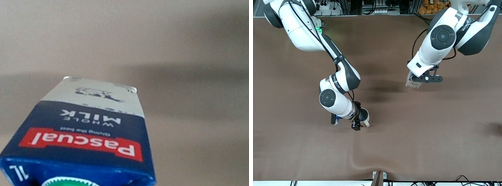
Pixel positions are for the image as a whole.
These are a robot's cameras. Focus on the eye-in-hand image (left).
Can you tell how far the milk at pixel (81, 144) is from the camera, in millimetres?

125 mm

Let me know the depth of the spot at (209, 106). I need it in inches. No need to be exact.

18 in

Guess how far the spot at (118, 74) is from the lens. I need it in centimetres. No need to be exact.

44 cm

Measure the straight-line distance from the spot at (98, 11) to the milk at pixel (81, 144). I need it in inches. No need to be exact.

12 in

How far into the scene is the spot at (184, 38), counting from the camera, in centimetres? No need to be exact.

43 cm

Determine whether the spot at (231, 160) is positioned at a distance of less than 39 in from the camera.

yes

